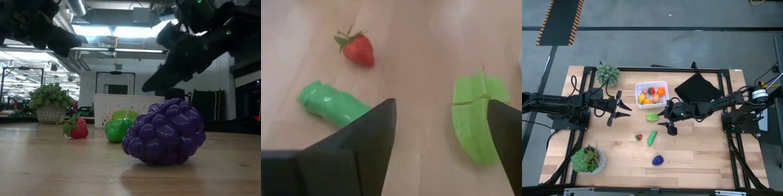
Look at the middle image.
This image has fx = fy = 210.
The up/down offset of the strawberry at column 359, row 48 from the tool axis, in the gripper frame, is 0.7 cm up.
Relative to the gripper, the strawberry at column 359, row 48 is on the left.
Along the gripper's pointing direction, the strawberry at column 359, row 48 lies ahead of the fingertips by 12.0 cm.
